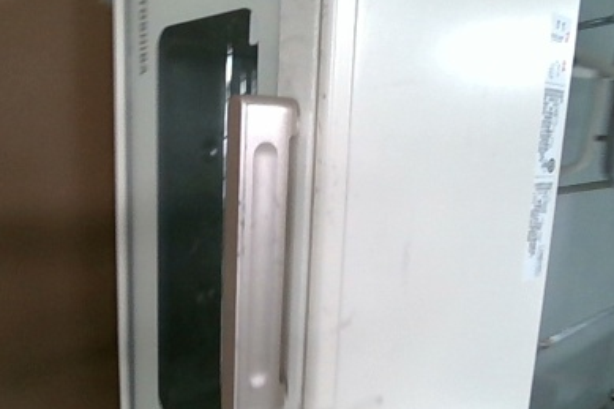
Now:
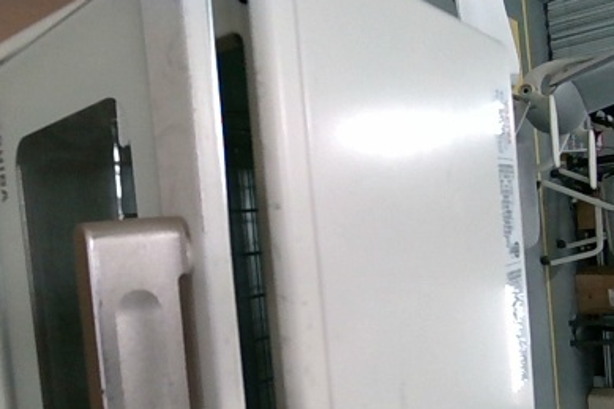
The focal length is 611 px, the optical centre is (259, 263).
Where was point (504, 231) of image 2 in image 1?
[539, 147]
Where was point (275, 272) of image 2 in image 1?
[315, 143]
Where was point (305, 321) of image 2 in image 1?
[331, 181]
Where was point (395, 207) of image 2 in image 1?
[425, 111]
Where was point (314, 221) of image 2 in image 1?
[350, 111]
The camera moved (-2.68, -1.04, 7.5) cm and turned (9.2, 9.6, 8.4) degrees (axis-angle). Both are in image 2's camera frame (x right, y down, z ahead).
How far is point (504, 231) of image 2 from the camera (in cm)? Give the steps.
In image 1: (539, 147)
Lens distortion: small
With the camera's turn undone = (539, 147) rotated by (-9.2, -9.6, -8.4) degrees = (408, 221)
Shift in x = 408 − 504 = -96 px
Pixels from centre = 408 − 259 = 149 px
Depth = (focal length × move right − pixels from centre × move ahead) ÷ shift = (611 × (-2.68) − 149 × 7.5) ÷ (-96) = (-1637.48 − 1117.5) ÷ (-96) = -2754.98 ÷ (-96) = 28.7 cm
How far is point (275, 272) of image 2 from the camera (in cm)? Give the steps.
In image 1: (315, 143)
Lens distortion: small
With the camera's turn undone = (315, 143) rotated by (-9.2, -9.6, -8.4) degrees = (202, 243)
Shift in x = 202 − 275 = -73 px
Pixels from centre = 202 − 259 = -57 px
Depth = (focal length × move right − pixels from centre × move ahead) ÷ shift = (611 × (-2.68) − (-57) × 7.5) ÷ (-73) = (-1637.48 − (-427.5)) ÷ (-73) = -1209.98 ÷ (-73) = 16.6 cm
